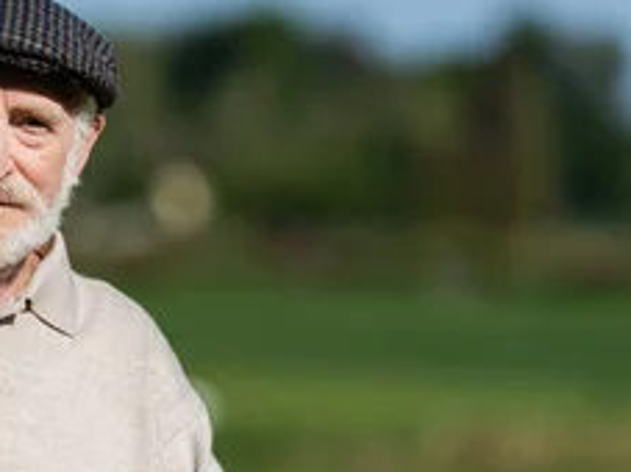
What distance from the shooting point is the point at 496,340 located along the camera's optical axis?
51498 mm

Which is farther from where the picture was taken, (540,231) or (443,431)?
(540,231)

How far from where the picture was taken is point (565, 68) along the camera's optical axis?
59.3 meters

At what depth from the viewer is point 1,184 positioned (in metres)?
3.55

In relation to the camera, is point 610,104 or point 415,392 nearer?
point 415,392

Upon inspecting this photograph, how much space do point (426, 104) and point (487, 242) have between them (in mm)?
5917

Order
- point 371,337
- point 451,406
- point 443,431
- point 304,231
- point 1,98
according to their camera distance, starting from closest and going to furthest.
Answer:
1. point 1,98
2. point 443,431
3. point 451,406
4. point 371,337
5. point 304,231

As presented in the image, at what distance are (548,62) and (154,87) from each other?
9598mm

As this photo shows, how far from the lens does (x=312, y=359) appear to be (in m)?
46.6

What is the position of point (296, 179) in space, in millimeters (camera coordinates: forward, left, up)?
(62018, 388, 1135)

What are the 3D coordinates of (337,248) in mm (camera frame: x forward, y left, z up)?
(61123, -435, -245)

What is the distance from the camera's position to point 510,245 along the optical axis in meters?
58.8

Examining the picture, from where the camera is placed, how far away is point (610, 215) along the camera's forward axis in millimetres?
55039

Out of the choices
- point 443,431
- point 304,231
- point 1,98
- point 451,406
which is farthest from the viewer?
point 304,231

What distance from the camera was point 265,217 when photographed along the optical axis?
6198 centimetres

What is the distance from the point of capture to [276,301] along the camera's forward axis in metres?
57.7

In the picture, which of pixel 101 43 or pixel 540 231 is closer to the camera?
pixel 101 43

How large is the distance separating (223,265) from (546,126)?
7.98 meters

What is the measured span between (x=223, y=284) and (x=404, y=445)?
101 ft

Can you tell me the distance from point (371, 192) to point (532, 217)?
20.7 feet

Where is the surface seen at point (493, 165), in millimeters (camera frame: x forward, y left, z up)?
(58065, -3301, 1317)

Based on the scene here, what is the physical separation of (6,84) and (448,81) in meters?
62.2

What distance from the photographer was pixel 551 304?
56.8m
